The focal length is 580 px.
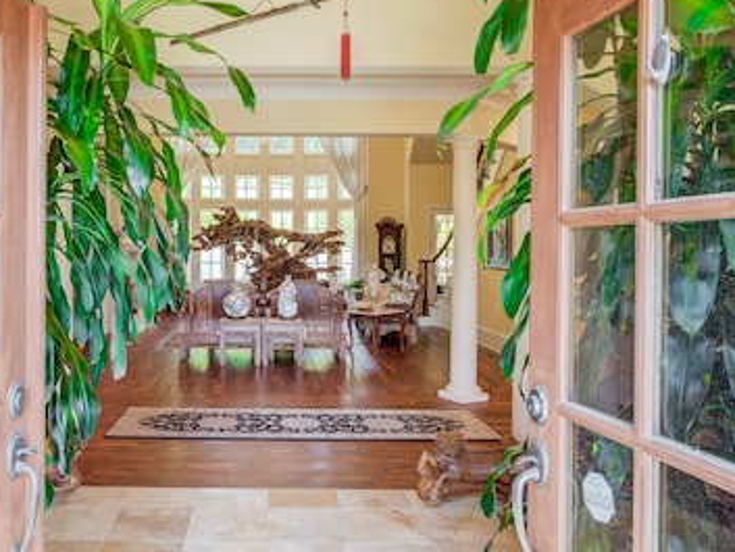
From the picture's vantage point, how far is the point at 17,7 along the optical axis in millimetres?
1127

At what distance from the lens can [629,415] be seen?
1.16 m

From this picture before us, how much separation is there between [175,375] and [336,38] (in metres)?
3.78

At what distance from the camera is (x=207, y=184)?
11466 millimetres

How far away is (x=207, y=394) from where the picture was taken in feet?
16.7

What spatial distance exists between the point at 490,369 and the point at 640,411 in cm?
556

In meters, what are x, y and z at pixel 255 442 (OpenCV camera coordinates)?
(-0.78, 1.11, 3.91)

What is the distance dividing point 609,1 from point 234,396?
4510 millimetres

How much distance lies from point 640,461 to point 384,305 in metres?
7.05

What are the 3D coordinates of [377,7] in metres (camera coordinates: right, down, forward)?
(0.04, -1.53, 3.31)

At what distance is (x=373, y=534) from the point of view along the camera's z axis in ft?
9.04

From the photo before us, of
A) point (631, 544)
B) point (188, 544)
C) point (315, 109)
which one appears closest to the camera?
point (631, 544)

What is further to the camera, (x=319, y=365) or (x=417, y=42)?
(x=319, y=365)

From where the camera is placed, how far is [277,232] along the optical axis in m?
7.03

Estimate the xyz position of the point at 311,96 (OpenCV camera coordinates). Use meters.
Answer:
(-0.50, -1.52, 4.86)

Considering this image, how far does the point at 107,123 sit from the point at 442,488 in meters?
2.43

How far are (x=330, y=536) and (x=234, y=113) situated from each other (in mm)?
3334

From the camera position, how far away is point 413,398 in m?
5.30

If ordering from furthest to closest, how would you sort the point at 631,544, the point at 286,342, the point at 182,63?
the point at 286,342 → the point at 182,63 → the point at 631,544

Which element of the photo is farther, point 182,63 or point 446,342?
point 446,342

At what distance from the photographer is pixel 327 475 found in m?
3.43

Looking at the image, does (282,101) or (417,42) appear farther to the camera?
(282,101)

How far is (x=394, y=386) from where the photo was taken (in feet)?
18.7
